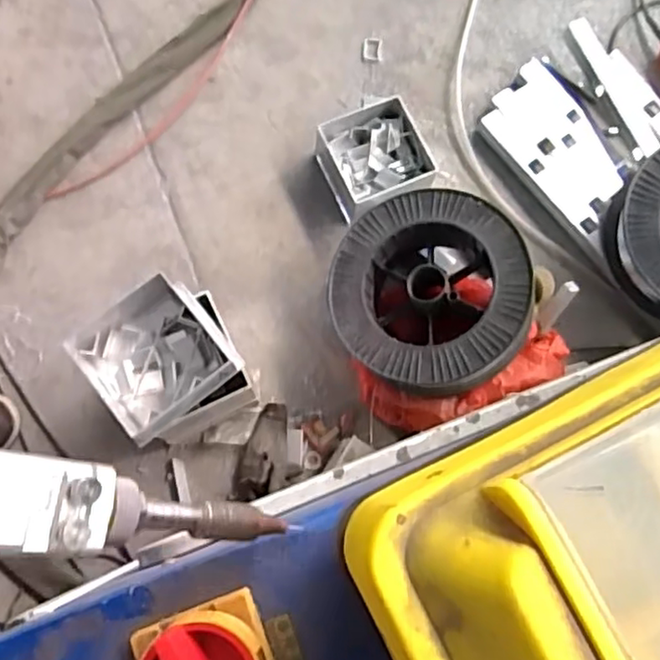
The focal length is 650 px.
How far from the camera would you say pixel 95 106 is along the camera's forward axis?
1187 mm

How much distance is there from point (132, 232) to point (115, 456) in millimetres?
385

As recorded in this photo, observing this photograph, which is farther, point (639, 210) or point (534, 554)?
point (639, 210)

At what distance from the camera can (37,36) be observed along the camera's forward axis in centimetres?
117.7

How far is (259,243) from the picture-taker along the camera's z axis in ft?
3.718

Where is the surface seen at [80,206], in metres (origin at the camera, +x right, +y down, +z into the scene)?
(-0.431, -0.214, 1.123)

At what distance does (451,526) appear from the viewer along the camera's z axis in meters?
0.172

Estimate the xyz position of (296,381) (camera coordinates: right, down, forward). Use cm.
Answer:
(-5.5, 8.4, 105.4)

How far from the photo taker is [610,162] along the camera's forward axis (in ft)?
3.839

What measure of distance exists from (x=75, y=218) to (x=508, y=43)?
2.830 ft

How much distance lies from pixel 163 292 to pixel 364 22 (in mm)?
706

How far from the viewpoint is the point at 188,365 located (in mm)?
875

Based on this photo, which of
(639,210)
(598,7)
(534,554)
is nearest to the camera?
(534,554)

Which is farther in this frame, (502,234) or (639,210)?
(639,210)

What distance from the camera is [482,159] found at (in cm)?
116.9

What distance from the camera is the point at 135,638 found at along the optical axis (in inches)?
13.27

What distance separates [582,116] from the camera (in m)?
1.184

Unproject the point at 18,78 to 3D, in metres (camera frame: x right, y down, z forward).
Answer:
(-0.570, -0.461, 1.190)

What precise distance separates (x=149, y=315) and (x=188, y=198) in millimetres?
374

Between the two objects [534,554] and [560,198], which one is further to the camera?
[560,198]

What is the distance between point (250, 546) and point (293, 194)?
35.43 inches

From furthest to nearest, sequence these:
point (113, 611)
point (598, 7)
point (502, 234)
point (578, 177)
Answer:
point (598, 7) → point (578, 177) → point (502, 234) → point (113, 611)

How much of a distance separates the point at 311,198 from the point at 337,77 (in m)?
0.234
